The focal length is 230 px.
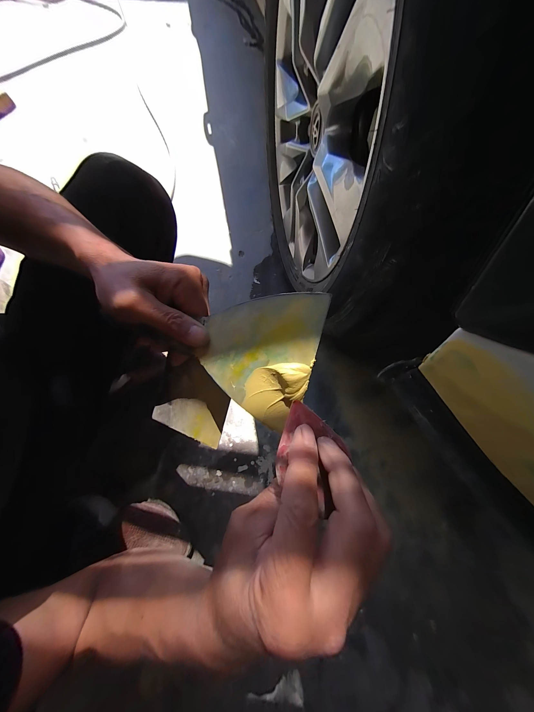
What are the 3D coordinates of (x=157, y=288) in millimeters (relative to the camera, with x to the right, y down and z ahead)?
(-94, -57, 197)

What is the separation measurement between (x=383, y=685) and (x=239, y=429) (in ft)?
1.784

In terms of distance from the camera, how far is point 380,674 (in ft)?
1.494

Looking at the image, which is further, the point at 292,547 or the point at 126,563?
the point at 126,563

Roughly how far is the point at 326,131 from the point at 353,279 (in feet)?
0.863

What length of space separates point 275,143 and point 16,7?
1.809 metres

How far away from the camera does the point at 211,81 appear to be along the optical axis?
1132mm

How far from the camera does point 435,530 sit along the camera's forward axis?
522 mm

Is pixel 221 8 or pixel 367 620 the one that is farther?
pixel 221 8

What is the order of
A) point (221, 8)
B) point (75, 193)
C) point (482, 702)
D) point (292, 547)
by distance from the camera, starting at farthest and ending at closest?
point (221, 8), point (482, 702), point (75, 193), point (292, 547)

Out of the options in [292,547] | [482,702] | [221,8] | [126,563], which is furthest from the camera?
[221,8]

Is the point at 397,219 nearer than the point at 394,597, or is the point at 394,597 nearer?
the point at 397,219

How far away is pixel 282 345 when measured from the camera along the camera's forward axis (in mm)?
198

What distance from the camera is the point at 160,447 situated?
564 mm

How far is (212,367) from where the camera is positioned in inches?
8.41

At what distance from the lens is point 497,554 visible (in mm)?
490

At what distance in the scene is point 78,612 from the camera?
23.9 cm

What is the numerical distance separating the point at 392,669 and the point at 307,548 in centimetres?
64.5

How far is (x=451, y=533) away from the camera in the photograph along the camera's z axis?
51.3cm

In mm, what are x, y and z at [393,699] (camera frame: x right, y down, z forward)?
(235, 638, 441)

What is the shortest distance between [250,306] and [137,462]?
20.95 inches

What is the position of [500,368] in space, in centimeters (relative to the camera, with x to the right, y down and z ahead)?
(15.1, 0.8, 15.1)

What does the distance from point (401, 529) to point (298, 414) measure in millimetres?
572
